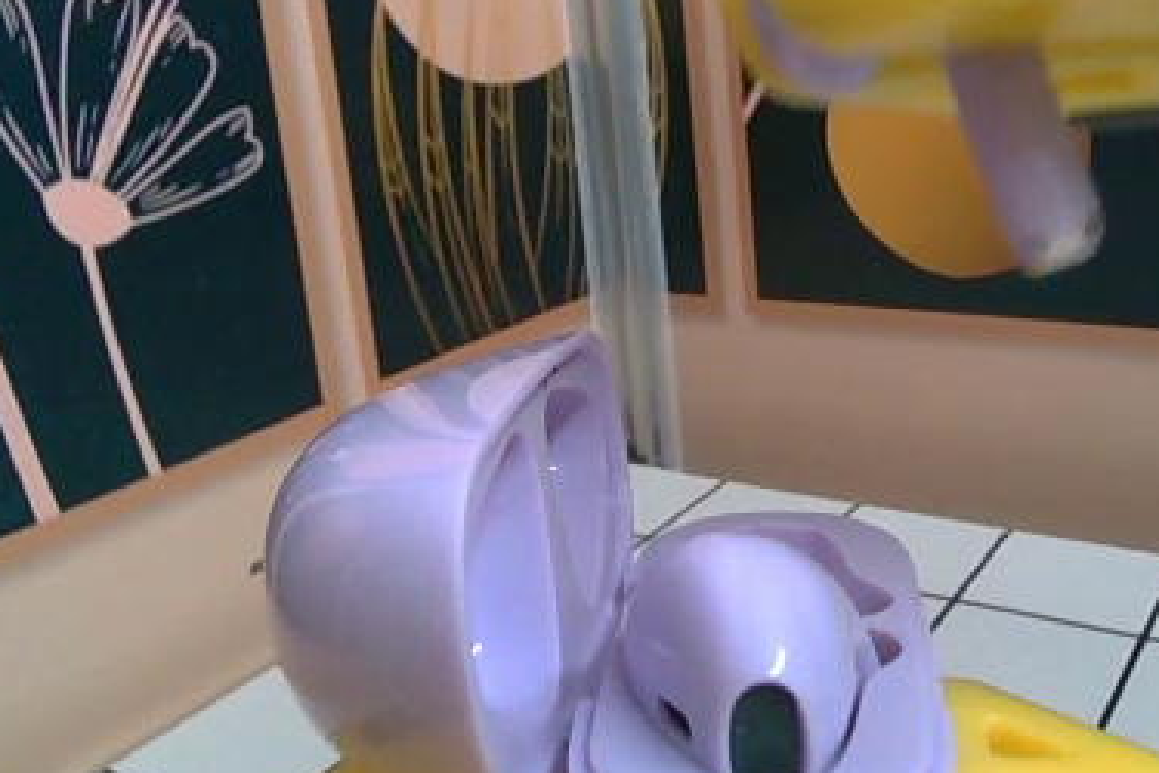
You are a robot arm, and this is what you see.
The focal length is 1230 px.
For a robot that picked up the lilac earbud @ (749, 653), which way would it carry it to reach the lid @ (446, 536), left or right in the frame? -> Left.
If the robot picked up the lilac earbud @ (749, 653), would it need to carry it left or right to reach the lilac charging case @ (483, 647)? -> Left.
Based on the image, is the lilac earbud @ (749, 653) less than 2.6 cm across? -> Yes.
